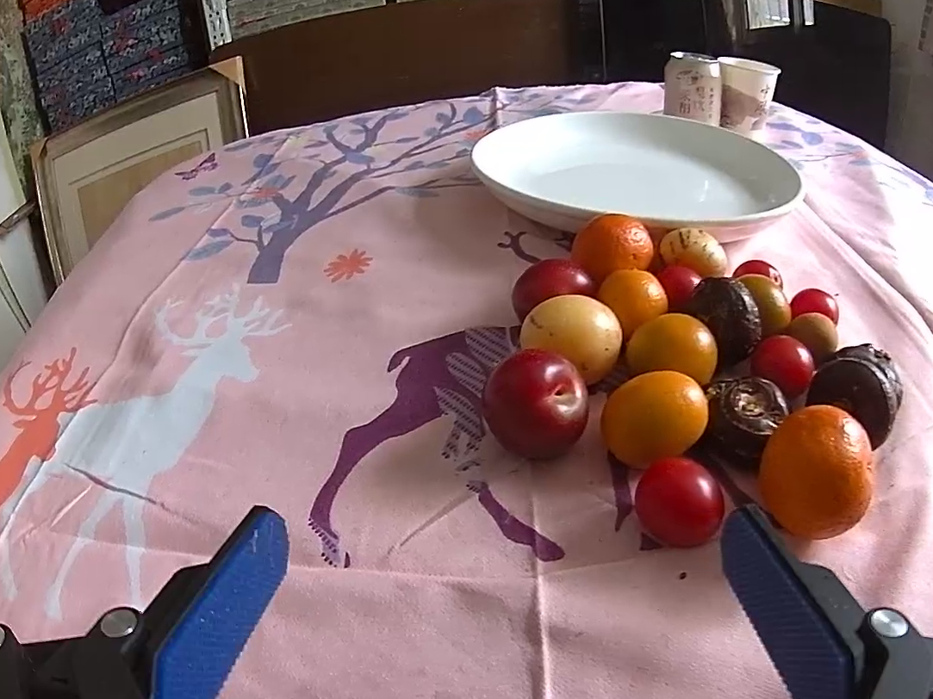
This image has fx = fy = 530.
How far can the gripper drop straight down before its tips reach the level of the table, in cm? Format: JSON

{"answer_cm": 5.3}

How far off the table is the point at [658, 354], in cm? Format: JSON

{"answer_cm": 2.4}

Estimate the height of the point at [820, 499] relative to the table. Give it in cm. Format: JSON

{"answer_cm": 3.0}

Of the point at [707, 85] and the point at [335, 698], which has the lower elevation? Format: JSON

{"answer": "point at [335, 698]"}

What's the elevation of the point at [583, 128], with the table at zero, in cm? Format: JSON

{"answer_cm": 2.0}

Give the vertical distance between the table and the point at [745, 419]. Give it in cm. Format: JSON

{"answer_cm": 1.9}

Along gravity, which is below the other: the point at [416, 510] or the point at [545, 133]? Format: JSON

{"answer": "point at [416, 510]"}

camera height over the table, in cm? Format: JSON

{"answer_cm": 16.5}

